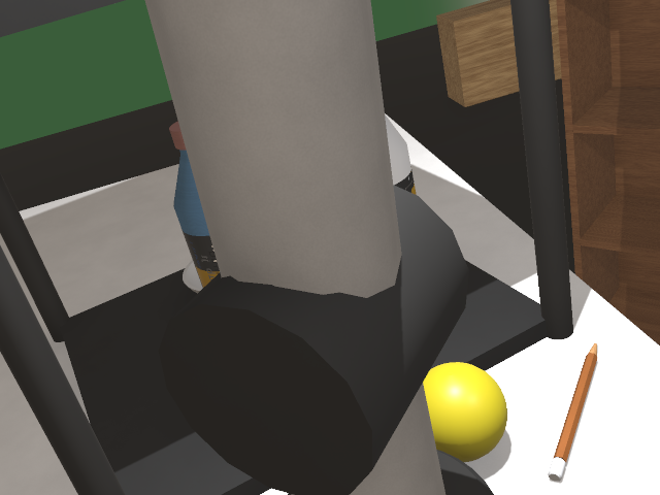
[request] Please report the distance between the lens and the surface at (590, 175). Reply in plain English.
[reply] 164.4 cm.
[request] I'd like to know the distance between the ball at (465, 409) and the pencil at (572, 416). Reply in plain English.
[reply] About 7.8 cm.
[request] Range to the pencil at (572, 416)? Reply in plain English.
[reply] Roughly 42.7 cm from the viewpoint.
